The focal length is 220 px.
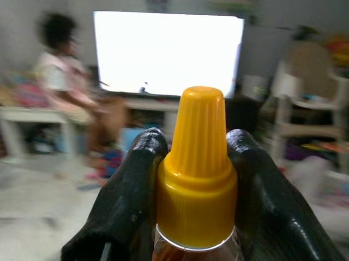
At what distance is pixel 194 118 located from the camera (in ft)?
0.216

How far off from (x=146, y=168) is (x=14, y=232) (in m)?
1.236

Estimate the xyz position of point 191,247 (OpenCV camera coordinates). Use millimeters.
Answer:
(6, 41, 75)

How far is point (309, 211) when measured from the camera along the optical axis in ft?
0.201

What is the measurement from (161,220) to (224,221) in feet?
0.067

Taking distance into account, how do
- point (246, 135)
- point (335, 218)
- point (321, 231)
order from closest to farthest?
point (321, 231)
point (246, 135)
point (335, 218)

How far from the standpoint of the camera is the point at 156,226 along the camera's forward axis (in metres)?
0.076

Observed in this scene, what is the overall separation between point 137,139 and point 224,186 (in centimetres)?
5.5

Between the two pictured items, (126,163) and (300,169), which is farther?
(300,169)

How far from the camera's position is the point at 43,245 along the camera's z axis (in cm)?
92.8

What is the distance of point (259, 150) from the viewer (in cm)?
7.5

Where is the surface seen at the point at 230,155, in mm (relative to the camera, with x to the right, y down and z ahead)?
(21, 10, 83)

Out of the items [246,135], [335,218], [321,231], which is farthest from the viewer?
[335,218]

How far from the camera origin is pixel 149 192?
6.2 cm

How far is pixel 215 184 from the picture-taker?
0.212 ft

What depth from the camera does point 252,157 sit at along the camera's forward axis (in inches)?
2.89

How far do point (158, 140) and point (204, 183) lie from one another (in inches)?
1.26

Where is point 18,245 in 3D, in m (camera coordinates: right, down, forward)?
(-0.666, 0.499, 0.927)

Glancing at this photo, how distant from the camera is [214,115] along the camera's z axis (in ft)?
0.211

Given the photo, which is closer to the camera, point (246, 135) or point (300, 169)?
point (246, 135)

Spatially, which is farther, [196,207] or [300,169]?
[300,169]

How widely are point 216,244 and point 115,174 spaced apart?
0.044m
